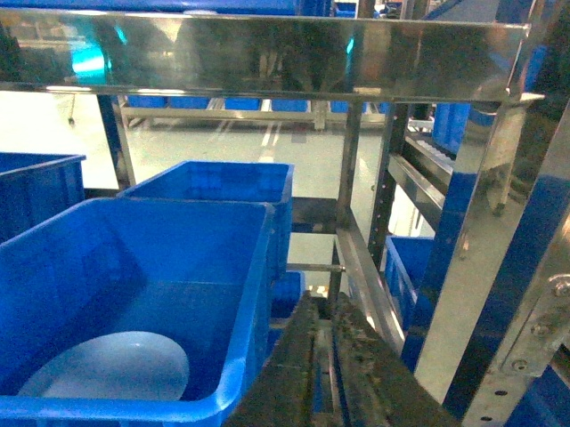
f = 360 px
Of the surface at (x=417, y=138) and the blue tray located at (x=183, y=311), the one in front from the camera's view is the blue tray located at (x=183, y=311).
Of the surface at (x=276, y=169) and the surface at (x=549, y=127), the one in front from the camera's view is the surface at (x=549, y=127).
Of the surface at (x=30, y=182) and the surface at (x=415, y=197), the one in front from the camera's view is the surface at (x=415, y=197).
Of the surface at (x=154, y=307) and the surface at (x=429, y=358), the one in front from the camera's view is the surface at (x=429, y=358).
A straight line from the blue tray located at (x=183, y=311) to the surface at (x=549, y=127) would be 54.7 cm long.
